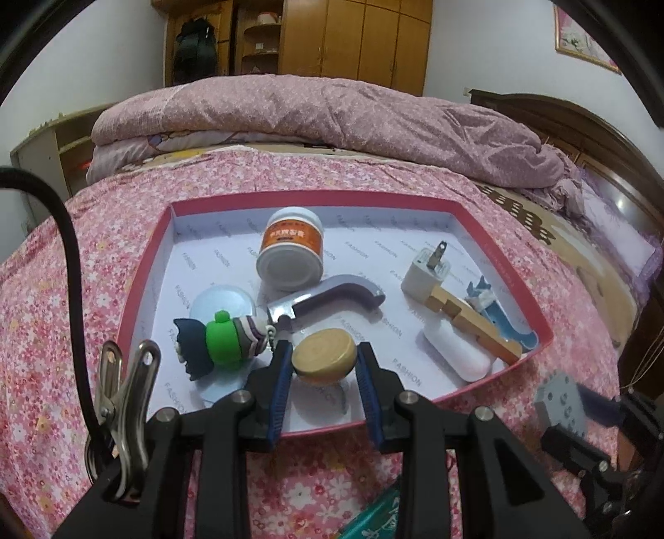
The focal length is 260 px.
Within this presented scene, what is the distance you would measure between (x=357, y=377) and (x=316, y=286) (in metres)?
0.06

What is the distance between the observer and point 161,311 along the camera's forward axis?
0.14 meters

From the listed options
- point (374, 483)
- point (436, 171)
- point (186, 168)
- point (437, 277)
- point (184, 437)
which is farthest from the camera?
point (436, 171)

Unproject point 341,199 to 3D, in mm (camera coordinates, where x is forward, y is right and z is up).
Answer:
(216, 18, 75)

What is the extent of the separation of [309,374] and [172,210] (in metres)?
0.17

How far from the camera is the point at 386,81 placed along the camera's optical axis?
2.03m

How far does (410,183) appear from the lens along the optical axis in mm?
382

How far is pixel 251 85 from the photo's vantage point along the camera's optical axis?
0.51 m

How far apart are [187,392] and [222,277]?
0.08 metres

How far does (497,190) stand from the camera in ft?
1.77

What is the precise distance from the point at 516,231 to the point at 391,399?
0.39 meters

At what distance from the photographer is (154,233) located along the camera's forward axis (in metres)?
0.15

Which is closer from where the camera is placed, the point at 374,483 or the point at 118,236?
the point at 374,483

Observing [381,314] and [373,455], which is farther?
[381,314]

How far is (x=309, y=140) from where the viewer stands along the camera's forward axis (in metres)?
0.57

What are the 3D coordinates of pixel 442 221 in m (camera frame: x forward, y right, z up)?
(0.247, 0.130, 0.067)

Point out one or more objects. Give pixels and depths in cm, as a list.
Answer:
- green-capped figurine (220, 344): 10.5 cm
- curved grey handle (330, 295): 15.8 cm
- round tan wooden disc (325, 358): 10.7 cm
- red tray (504, 270): 18.3 cm
- white plug (425, 274): 15.7 cm
- orange-labelled jar (291, 253): 14.2 cm

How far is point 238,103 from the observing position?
489 millimetres
